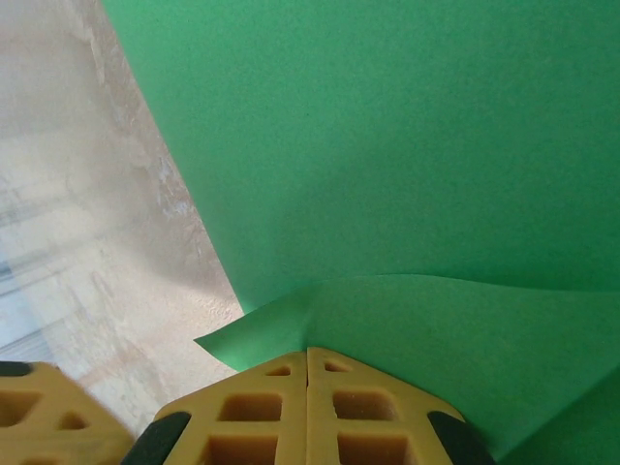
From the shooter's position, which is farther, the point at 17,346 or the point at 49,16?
the point at 17,346

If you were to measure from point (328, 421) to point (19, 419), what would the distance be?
0.066 meters

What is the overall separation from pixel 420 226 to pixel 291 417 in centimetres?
3.7

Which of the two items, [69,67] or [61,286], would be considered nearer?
[69,67]

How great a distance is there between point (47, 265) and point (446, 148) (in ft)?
1.118

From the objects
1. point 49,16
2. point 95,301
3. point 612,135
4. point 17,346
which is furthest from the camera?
point 17,346

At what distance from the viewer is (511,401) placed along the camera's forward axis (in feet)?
0.190

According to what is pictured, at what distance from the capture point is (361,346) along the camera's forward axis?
7.9 cm

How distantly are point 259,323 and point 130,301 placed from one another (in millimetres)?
108

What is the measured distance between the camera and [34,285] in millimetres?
404

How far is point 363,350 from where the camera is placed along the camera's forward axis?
7.9 centimetres

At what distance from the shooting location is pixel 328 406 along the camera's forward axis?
65 mm

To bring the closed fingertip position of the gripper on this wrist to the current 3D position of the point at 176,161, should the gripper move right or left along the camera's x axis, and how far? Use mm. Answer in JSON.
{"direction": "left", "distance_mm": 36}

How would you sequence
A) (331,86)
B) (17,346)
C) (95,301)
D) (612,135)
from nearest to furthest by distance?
(612,135)
(331,86)
(95,301)
(17,346)

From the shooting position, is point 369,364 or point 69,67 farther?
point 69,67

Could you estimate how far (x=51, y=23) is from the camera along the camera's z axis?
125 millimetres

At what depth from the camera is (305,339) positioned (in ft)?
0.298

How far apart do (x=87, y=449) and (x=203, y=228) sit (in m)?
0.057

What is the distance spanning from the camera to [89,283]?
8.87 inches

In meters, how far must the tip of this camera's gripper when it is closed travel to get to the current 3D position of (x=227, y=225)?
0.041

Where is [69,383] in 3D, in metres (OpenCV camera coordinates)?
(-0.052, 0.034, 0.083)

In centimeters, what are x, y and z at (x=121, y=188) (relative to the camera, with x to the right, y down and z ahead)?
(-6.7, -1.5, 13.7)

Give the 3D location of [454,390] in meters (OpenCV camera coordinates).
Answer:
(0.025, 0.028, 0.065)

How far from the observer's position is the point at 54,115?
0.157 m

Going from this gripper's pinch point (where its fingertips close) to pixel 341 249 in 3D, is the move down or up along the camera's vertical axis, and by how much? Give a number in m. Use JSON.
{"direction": "up", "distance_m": 0.030}

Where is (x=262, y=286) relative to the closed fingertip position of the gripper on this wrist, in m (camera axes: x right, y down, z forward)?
(-0.012, -0.020, 0.003)
